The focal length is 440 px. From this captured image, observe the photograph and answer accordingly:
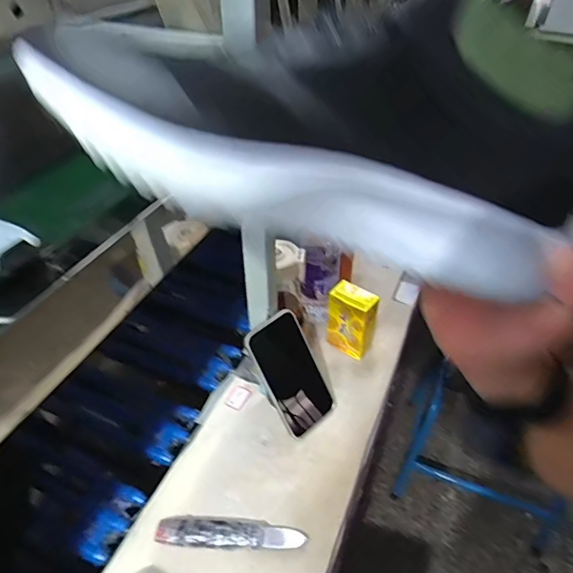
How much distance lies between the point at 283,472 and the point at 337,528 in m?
0.091

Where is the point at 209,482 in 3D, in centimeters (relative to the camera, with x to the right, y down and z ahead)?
(-9.5, 24.1, 54.2)

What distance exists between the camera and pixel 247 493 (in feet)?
1.767

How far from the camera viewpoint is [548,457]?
388 millimetres

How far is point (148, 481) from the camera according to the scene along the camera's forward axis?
0.694 metres

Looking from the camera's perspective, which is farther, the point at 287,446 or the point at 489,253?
the point at 287,446

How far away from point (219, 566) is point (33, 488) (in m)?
0.306

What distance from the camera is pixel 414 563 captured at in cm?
111.3

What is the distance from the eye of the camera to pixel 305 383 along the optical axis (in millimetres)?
606

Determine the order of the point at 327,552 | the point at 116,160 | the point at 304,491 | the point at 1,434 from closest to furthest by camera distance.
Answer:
the point at 116,160, the point at 1,434, the point at 327,552, the point at 304,491

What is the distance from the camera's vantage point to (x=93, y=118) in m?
0.184

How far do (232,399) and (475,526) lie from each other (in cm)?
91.5

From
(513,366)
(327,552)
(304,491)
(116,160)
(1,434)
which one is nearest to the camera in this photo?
(116,160)

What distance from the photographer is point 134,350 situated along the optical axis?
2.546ft

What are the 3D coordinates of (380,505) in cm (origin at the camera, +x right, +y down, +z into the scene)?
(25.7, 59.9, 120.7)

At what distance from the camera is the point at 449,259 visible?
222mm

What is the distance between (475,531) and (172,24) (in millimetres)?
1309

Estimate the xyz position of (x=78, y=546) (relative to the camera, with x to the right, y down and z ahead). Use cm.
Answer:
(-26.5, 33.3, 56.4)

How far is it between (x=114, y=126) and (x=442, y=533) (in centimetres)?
130.3

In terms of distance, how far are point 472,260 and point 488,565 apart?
1212 millimetres

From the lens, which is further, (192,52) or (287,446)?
(287,446)

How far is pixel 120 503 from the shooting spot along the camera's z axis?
60.2cm

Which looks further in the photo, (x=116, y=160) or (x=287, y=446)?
(x=287, y=446)
